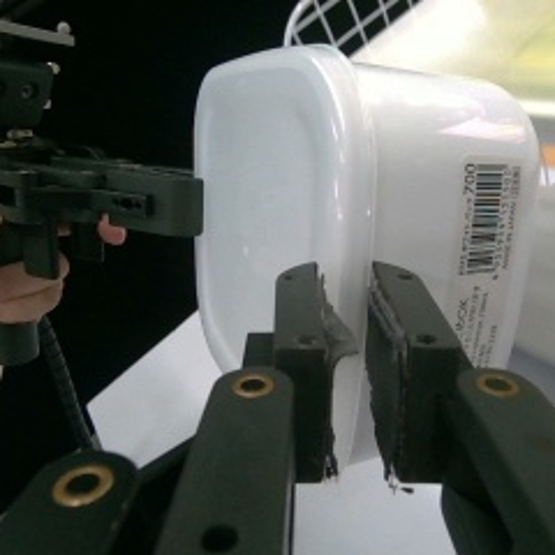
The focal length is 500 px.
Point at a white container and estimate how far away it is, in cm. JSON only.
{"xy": [366, 163], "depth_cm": 11.3}
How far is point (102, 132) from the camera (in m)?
1.043
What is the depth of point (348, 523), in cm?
33.7
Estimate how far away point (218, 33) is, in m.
1.115
